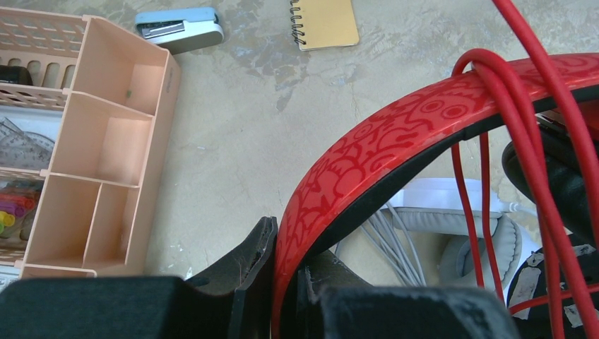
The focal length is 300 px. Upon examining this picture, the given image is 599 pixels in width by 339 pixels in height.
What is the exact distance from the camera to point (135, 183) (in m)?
0.33

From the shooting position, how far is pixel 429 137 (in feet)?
0.23

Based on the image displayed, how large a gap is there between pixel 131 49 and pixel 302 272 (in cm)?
37.7

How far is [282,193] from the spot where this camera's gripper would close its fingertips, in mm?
220

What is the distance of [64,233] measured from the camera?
29.3 centimetres

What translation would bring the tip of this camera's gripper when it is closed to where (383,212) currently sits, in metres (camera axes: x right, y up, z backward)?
(0.089, -0.017, -0.164)

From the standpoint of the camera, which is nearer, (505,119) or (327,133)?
(505,119)

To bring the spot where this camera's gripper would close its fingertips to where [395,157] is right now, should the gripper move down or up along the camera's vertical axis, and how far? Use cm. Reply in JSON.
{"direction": "up", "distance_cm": 2.8}

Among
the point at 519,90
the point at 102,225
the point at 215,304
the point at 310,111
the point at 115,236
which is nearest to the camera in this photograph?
the point at 215,304

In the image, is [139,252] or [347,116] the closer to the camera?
[139,252]

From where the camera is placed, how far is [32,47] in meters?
0.37

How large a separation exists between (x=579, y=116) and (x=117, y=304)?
8.8cm

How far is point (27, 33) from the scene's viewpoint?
341mm

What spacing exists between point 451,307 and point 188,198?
0.36 meters

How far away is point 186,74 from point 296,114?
0.15m

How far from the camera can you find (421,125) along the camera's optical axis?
0.07 m

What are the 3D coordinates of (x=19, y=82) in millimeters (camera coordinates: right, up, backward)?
(-328, 103, -346)

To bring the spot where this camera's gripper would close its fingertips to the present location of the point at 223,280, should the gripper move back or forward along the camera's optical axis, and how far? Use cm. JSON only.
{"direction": "back", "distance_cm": 7.5}

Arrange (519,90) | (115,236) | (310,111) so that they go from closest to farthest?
(519,90) < (115,236) < (310,111)

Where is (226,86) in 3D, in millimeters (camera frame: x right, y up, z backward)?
(-100, 110, -390)

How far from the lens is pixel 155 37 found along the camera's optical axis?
37.5cm

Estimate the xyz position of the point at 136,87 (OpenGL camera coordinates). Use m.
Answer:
(-0.212, 0.107, -0.381)

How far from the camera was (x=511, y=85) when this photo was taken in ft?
0.22

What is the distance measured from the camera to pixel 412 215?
11.54 inches

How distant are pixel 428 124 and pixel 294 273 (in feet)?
0.17

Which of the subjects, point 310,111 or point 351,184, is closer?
point 351,184

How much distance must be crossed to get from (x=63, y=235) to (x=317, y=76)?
33.1 centimetres
